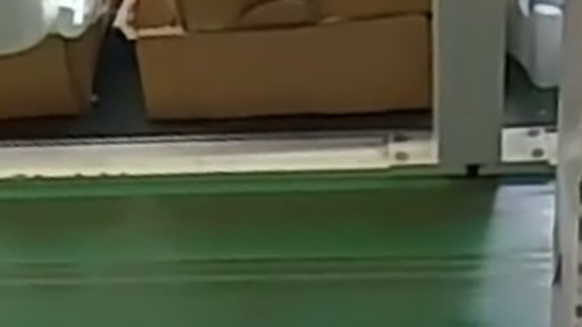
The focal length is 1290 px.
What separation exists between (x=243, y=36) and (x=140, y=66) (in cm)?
7.5

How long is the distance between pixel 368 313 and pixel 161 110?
269 mm

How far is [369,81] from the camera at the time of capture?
856 millimetres

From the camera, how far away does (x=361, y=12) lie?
0.82 meters

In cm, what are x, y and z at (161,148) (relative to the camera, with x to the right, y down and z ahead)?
(-8.4, -1.0, 83.3)

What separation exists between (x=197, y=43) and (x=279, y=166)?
101mm

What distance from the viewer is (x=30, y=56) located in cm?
84.9

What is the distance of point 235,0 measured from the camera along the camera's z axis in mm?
818

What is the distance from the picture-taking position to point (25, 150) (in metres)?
0.83

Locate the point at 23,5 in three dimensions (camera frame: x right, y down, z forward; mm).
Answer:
(-173, -102, 827)

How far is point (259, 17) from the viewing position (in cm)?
82.9

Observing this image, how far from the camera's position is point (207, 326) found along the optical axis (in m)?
0.70

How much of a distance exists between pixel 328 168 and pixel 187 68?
0.12m

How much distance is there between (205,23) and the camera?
0.83m

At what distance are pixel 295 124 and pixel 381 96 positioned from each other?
0.201 feet

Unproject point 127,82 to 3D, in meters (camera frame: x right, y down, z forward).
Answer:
(-0.114, -0.056, 0.891)

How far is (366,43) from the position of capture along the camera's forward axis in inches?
33.31
